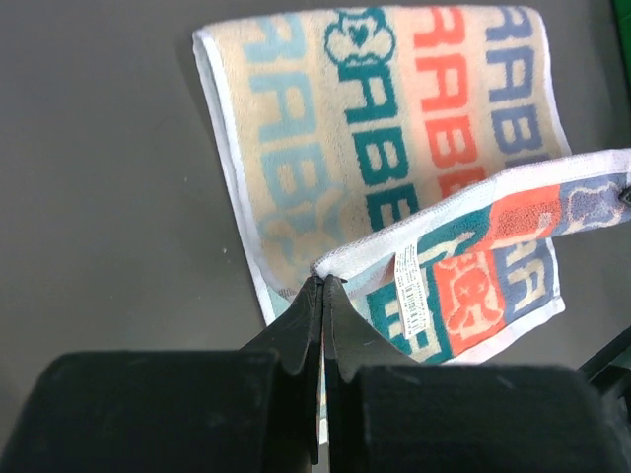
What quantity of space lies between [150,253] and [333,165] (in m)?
0.119

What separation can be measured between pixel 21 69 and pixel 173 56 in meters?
0.070

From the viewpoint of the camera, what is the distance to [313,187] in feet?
0.776

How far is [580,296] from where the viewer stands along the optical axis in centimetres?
35.0

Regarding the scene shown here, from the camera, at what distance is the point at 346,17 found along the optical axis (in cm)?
24.1

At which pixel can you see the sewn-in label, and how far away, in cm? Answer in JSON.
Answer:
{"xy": [410, 284], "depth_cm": 18.4}

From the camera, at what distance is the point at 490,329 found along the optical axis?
30.2 centimetres

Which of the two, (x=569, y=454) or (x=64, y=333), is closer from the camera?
(x=569, y=454)

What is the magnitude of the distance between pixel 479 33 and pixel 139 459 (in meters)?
0.335

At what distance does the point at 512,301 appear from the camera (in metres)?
0.310

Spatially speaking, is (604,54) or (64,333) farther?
(604,54)

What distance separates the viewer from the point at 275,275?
0.751ft

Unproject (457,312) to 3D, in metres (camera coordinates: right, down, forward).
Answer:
(0.103, 0.057, 0.288)

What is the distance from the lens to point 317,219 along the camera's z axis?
0.789 feet

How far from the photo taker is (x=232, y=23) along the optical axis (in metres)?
0.215

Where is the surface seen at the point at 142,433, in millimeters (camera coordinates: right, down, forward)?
(-14, 15, 30)

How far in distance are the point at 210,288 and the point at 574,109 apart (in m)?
0.345

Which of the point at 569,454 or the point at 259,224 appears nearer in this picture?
the point at 569,454
